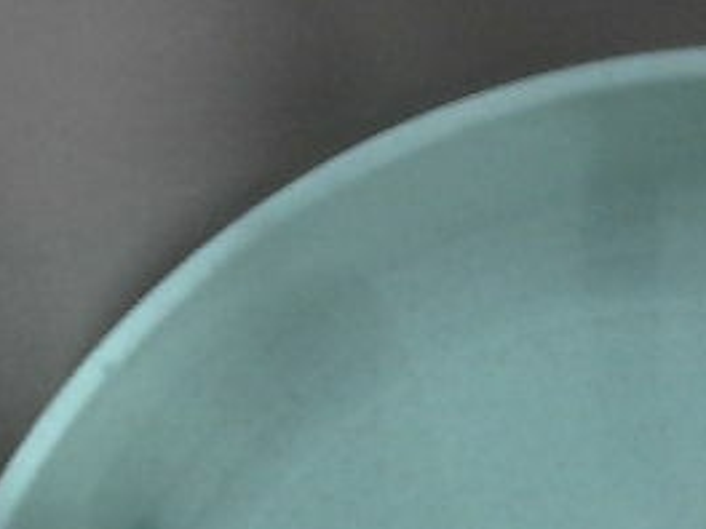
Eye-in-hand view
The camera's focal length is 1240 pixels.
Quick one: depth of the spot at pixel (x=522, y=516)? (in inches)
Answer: 6
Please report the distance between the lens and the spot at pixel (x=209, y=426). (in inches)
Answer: 6
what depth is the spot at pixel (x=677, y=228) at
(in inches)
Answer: 6
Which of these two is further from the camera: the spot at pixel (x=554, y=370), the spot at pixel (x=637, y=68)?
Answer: spot at pixel (x=554, y=370)
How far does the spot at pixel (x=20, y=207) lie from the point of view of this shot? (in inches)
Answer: 6
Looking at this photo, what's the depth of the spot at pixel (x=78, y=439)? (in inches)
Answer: 5
